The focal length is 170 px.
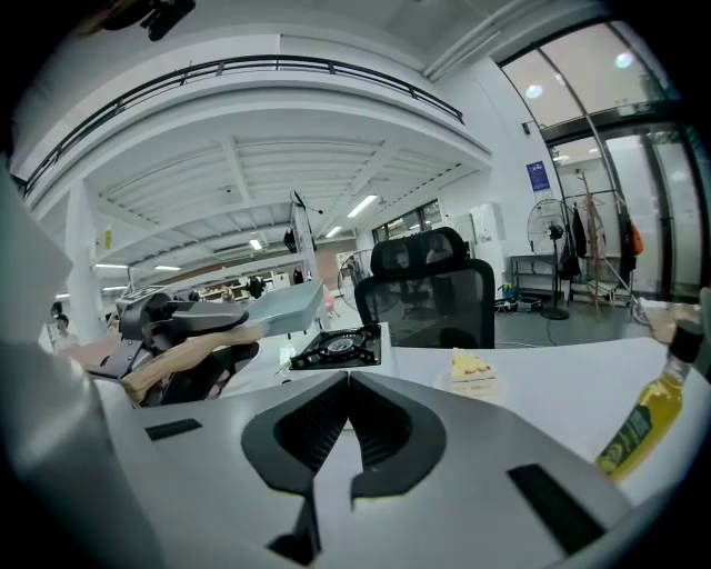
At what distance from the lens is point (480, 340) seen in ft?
1.55

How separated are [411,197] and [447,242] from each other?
4045 millimetres

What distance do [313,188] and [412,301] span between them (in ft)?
10.02

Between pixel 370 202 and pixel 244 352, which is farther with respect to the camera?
pixel 370 202

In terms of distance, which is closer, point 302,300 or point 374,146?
point 302,300

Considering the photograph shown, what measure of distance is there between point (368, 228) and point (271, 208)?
3.92 m

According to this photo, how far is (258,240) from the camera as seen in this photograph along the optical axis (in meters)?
3.89

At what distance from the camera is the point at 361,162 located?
2242 millimetres

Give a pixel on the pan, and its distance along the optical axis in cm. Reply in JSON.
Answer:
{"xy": [277, 307], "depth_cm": 36.7}

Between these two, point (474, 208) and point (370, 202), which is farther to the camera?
point (370, 202)

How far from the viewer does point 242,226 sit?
1308mm

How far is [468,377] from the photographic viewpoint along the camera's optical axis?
239 millimetres

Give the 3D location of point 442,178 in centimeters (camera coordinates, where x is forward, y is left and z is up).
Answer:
(286.7, -187.5, 228.5)

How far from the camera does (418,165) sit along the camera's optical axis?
2467mm

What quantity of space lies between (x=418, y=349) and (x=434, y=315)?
16.6cm

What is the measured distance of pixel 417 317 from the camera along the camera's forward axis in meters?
0.58

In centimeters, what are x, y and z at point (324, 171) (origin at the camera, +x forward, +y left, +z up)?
(233.3, 43.0, 185.5)

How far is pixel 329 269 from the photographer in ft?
16.36

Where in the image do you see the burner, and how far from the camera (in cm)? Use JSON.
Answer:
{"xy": [339, 347], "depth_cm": 41.8}
